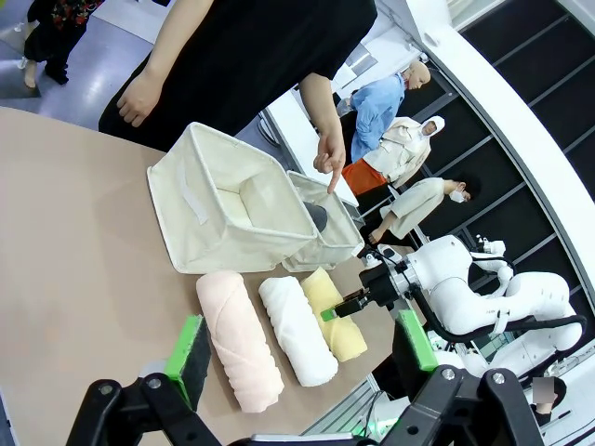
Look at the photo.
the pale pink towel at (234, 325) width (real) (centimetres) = 7
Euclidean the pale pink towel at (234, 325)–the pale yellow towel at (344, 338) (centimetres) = 32
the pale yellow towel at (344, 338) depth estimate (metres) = 0.69
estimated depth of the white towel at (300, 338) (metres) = 0.57
